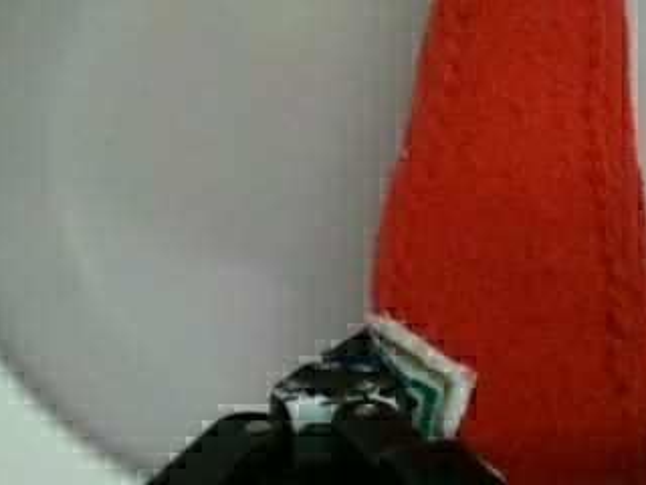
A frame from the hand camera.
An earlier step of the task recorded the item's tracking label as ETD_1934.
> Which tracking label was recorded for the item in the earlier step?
ETD_1934
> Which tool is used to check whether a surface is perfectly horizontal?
A spirit level
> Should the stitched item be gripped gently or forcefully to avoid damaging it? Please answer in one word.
Gently
> I want to know how far the spot at (523, 233) is from the spot at (374, 401). In m, please. Format: JSON
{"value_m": 0.070}
> What is the depth value of the spot at (422, 229) in m? Format: JSON
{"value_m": 0.162}
> Find the depth of the spot at (150, 203). In m, please. Format: JSON
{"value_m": 0.194}
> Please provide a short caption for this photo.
Gripper beside a red fabric item
> How far does the spot at (463, 229) lie from the point of view of this shot in m? Format: JSON
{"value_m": 0.160}
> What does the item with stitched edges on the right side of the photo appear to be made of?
Felt or a similar fabric
